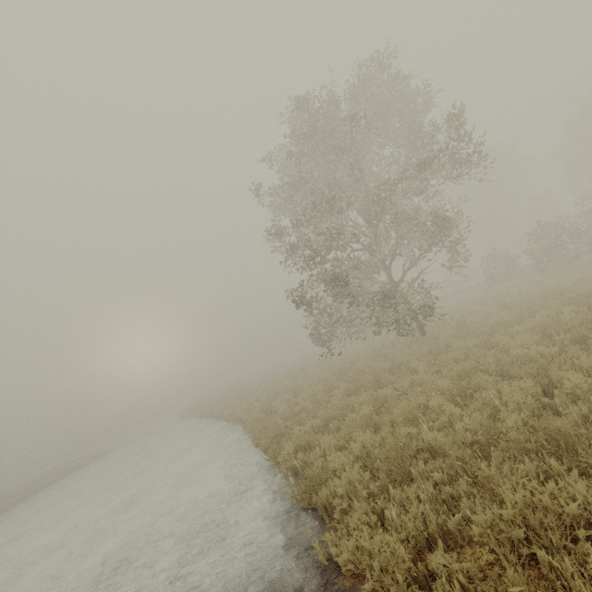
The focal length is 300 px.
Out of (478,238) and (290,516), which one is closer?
(290,516)

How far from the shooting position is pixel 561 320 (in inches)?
314

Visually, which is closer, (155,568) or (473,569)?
(473,569)

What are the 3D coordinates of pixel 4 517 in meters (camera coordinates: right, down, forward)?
(-19.89, 15.10, 20.17)

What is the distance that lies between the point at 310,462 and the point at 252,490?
202 centimetres

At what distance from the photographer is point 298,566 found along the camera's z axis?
4.35 metres

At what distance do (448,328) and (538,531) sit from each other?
13627mm

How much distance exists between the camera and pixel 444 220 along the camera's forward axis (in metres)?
12.4

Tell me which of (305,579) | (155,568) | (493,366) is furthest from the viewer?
(493,366)

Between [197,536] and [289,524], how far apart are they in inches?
109

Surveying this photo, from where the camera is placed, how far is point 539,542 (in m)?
2.97

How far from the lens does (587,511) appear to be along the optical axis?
2951mm

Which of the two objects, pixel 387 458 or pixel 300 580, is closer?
pixel 300 580

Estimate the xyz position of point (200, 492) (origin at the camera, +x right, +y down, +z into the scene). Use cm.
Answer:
(-308, 632, 952)

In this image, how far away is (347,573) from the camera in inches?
147

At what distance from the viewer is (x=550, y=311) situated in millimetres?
9930

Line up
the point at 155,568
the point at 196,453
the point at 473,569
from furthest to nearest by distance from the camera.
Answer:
the point at 196,453
the point at 155,568
the point at 473,569

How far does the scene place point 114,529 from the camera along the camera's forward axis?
9602 millimetres

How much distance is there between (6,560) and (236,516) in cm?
1184

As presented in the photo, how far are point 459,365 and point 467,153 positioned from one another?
7723mm

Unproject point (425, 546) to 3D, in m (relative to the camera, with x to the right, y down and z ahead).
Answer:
(1.58, 3.03, 3.59)
